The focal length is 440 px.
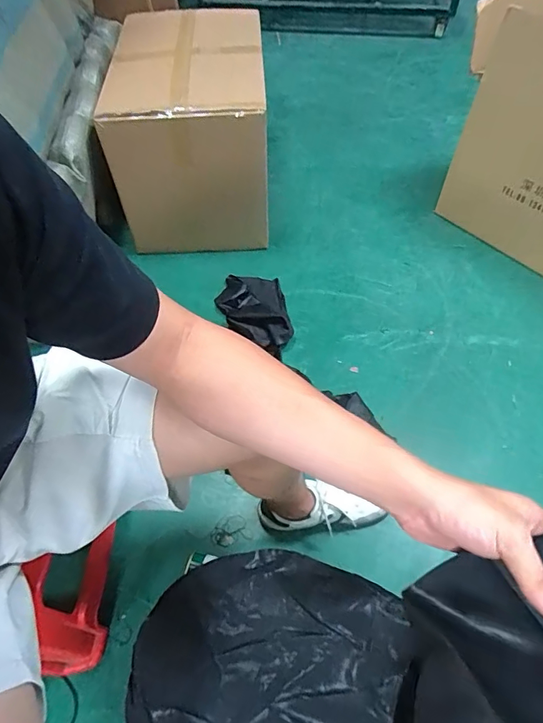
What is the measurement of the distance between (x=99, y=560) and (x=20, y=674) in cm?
36.8

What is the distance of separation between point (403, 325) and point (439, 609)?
2.910 ft

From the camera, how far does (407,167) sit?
1.55 meters

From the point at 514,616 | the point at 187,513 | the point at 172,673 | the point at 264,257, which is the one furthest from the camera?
the point at 264,257

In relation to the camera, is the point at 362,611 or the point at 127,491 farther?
the point at 362,611

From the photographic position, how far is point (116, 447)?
0.47 m

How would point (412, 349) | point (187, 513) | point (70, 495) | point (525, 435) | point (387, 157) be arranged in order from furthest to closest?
1. point (387, 157)
2. point (412, 349)
3. point (525, 435)
4. point (187, 513)
5. point (70, 495)

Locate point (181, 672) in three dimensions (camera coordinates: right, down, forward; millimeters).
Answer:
(-115, 398, 554)

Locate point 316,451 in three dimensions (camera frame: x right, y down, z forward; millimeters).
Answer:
(38, 76, 375)

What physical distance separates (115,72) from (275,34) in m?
1.20

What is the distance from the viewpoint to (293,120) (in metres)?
1.75

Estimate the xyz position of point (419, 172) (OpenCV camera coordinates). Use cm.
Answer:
(50.3, -64.2, 152.6)

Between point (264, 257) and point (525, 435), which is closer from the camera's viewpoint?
point (525, 435)

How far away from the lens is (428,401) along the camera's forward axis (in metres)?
1.06

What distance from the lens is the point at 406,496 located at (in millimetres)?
345

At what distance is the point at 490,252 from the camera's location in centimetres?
131.5

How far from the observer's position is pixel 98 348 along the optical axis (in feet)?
1.17

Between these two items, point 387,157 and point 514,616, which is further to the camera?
point 387,157

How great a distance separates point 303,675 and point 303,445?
0.37 meters

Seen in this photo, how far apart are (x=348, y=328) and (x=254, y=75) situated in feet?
2.12

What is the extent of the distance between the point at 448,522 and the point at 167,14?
1550 millimetres

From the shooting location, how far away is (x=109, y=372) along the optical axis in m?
0.48

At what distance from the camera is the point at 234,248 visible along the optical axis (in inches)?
51.29
